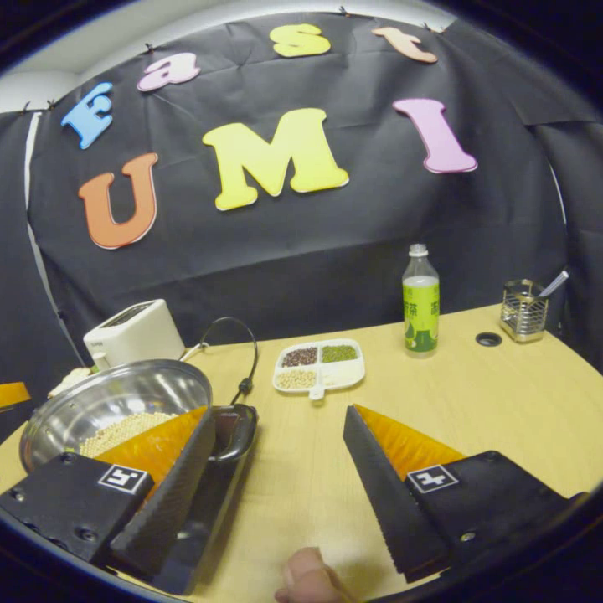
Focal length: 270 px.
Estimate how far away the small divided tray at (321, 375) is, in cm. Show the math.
Actual span ≈ 16.2 cm
Edge pixels: (273, 376), (363, 364)
Span in pixels = √((363 - 273)² + (376 - 364)²) = 91 px
Depth = focal length × actual span / span in pixels = 270 × 16.2 / 91 = 48.1 cm
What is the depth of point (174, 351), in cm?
60.9
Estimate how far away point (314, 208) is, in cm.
64.7
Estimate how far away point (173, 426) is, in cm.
11.5
